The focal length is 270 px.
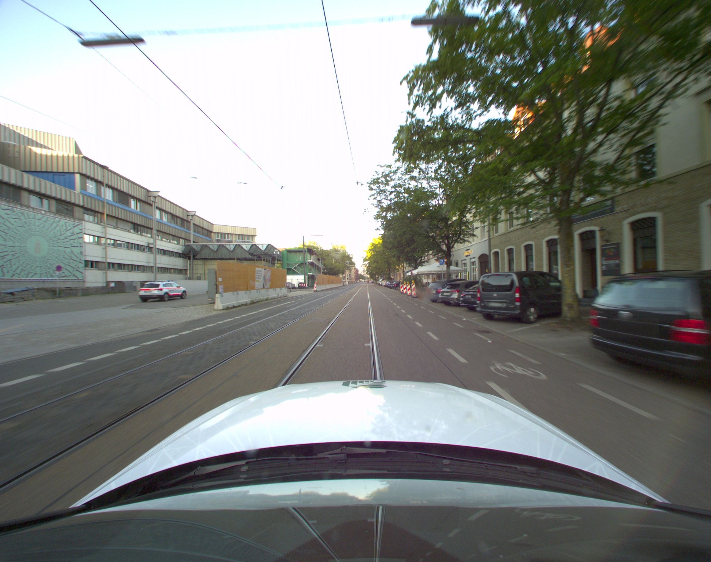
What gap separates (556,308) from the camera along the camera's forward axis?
928 cm

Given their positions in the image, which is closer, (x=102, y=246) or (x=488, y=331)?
(x=488, y=331)

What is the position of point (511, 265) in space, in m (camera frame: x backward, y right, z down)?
(-20.14, 11.47, -1.06)

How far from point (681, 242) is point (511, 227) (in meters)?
11.4

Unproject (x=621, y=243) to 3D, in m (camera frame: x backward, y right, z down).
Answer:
(-11.10, 10.87, -1.49)

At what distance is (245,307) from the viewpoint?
18.3 m

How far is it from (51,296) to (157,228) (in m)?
22.2

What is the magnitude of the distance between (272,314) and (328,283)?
46321 millimetres

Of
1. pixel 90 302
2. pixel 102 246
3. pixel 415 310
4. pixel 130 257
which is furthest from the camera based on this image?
pixel 130 257

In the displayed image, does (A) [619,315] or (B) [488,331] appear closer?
(A) [619,315]

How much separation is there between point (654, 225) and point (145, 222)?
5356 cm

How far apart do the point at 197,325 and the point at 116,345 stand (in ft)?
11.1

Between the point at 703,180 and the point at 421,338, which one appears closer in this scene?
the point at 421,338

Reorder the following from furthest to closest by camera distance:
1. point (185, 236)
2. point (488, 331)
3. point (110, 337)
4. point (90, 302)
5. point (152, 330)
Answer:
1. point (185, 236)
2. point (90, 302)
3. point (152, 330)
4. point (110, 337)
5. point (488, 331)

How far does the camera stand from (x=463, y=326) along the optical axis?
9.01 meters

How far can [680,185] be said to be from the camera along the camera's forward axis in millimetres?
8978

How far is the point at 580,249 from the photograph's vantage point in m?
13.3

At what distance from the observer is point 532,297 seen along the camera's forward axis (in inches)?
351

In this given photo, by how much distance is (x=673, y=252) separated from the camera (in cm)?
925

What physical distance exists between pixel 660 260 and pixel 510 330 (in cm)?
688

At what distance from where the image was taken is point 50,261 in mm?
26282

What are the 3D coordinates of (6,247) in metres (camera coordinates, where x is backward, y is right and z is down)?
(-22.62, -30.07, -2.67)

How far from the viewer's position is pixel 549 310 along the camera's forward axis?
30.3 feet
